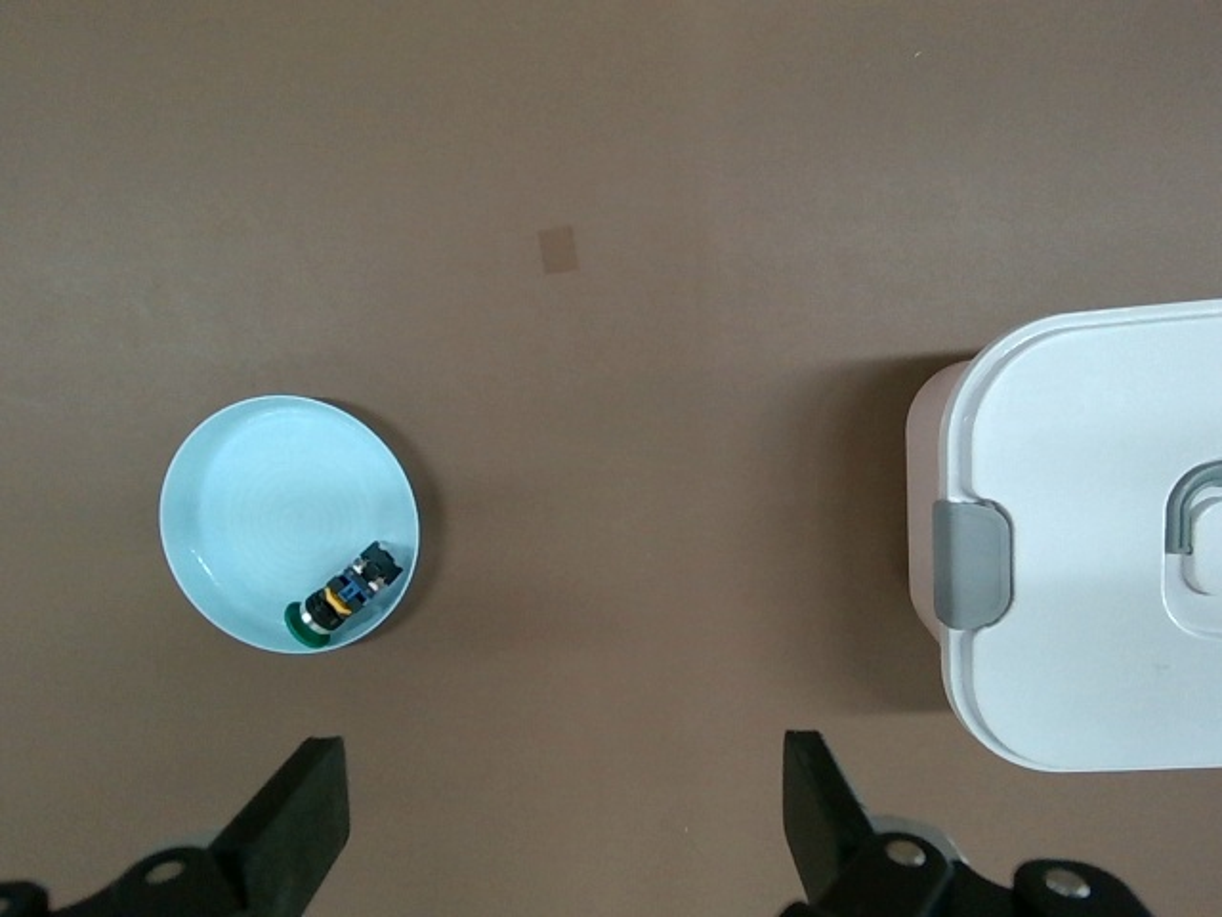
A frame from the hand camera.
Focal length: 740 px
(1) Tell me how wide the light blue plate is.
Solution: The light blue plate is roughly 18.6 centimetres across.
